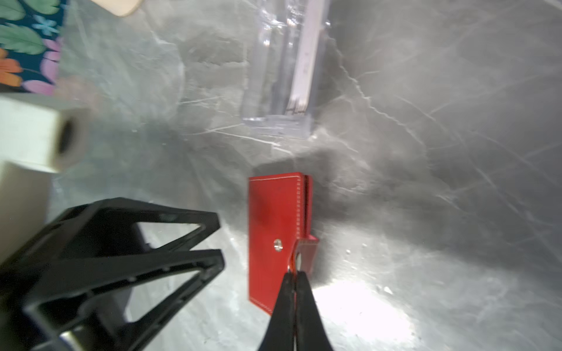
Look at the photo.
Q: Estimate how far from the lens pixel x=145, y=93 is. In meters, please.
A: 0.282 m
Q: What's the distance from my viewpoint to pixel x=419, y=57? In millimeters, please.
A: 152 mm
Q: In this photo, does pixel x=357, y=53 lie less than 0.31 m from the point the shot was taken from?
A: Yes
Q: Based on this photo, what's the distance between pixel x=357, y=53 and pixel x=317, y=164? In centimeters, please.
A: 9.6 cm
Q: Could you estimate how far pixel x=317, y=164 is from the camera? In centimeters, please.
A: 17.8 cm
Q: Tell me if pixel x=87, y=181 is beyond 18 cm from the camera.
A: Yes
